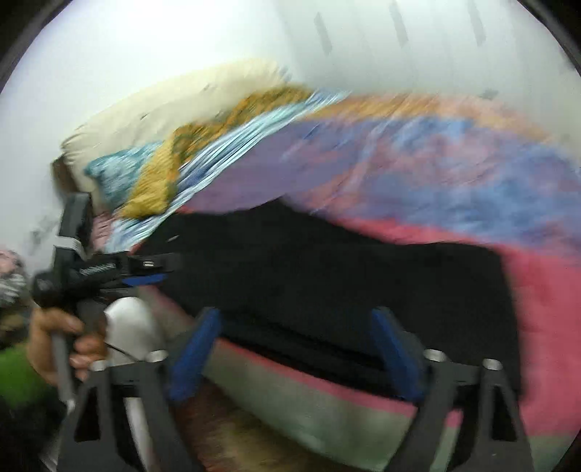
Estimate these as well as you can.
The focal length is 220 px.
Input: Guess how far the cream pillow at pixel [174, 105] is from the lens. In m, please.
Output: 0.854 m
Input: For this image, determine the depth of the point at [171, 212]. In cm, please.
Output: 54.3 cm
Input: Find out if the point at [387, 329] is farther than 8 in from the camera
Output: no
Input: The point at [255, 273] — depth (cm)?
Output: 24.3 cm
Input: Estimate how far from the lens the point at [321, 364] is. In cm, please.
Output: 14.8 cm
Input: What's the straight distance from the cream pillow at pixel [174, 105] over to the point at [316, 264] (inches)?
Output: 46.1 in
